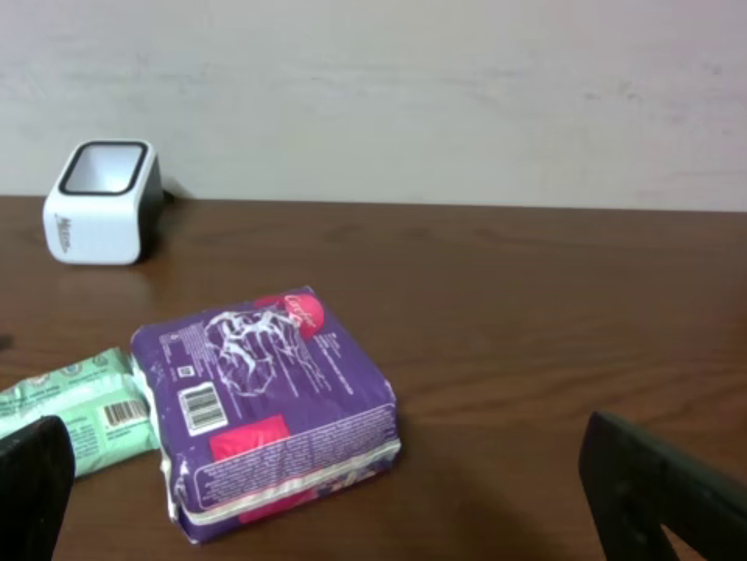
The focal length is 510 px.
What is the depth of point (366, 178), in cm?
58.4
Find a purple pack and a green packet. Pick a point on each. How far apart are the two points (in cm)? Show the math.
Purple pack: pixel (273, 405), depth ≈ 24.0 cm
Green packet: pixel (91, 391), depth ≈ 28.5 cm
Gap in the image plane ≈ 10.7 cm
Depth gap = 28.5 − 24.0 = 4.5 cm
Straight-line distance = √(gap in the image plane² + depth gap²) = √(10.7² + 4.5²) = 11.6 cm
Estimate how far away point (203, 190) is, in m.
0.599
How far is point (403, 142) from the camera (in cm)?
56.0
